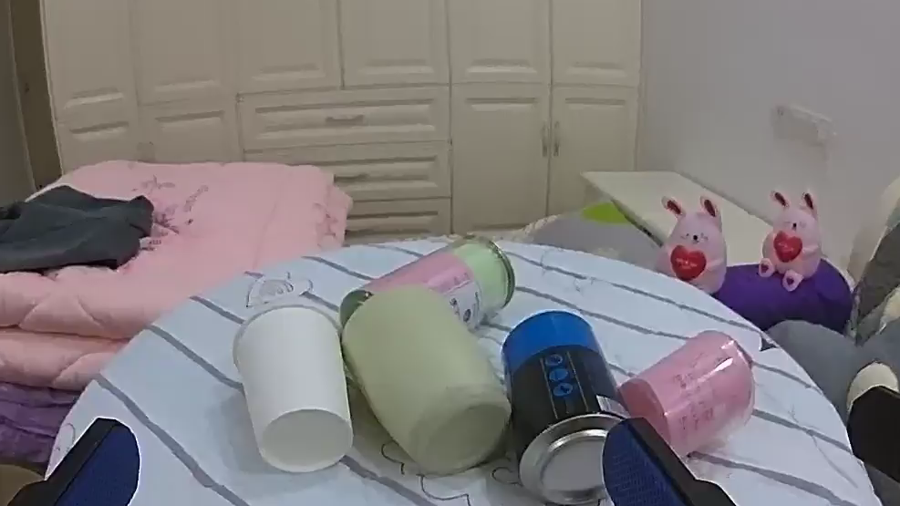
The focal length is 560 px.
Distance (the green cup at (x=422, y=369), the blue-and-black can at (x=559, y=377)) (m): 0.074
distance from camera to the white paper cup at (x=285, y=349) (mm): 324
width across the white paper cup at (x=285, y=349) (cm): 5.8
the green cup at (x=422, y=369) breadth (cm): 7.1
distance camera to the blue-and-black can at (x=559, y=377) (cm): 28.2
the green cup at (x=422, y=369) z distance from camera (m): 0.302
